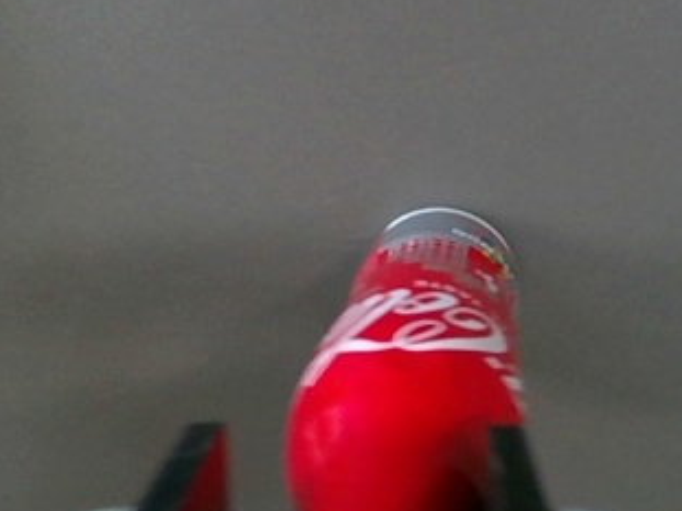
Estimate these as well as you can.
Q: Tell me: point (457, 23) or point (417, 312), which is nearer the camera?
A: Point (417, 312).
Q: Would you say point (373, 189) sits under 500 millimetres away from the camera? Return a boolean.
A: True
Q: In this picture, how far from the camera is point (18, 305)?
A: 313 millimetres.
